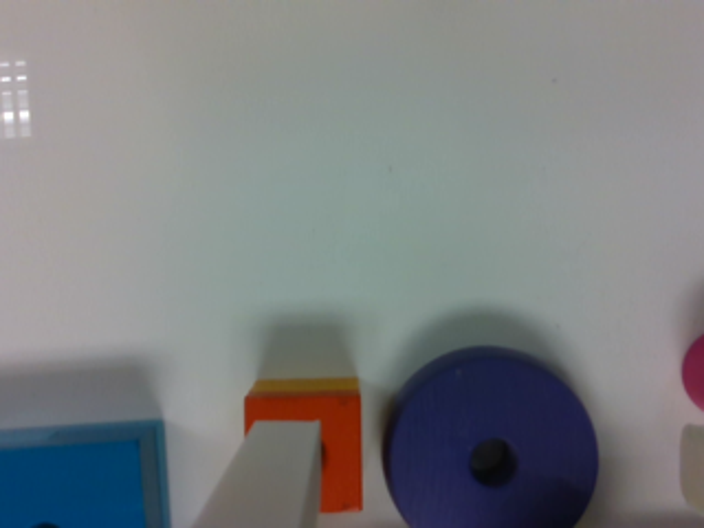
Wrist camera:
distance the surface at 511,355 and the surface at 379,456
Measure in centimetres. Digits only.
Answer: 6.4
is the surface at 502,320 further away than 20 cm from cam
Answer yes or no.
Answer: Yes.
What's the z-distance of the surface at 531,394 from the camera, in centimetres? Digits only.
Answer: 24.1
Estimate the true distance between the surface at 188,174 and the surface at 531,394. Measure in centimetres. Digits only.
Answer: 15.0
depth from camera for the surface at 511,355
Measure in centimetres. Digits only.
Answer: 24.7
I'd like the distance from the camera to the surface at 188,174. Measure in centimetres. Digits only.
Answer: 25.6
